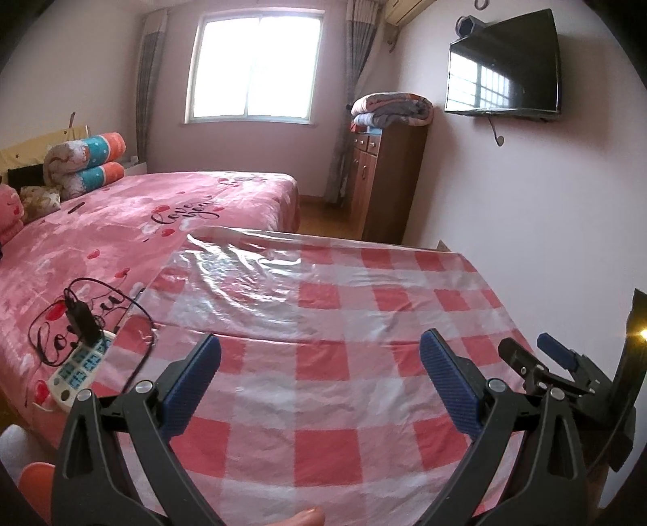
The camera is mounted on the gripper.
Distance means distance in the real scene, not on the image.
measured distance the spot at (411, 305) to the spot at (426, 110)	1425 millimeters
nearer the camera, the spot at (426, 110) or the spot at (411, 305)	The spot at (411, 305)
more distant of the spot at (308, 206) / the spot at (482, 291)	The spot at (308, 206)
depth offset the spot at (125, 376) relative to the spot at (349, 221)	-1930 millimeters
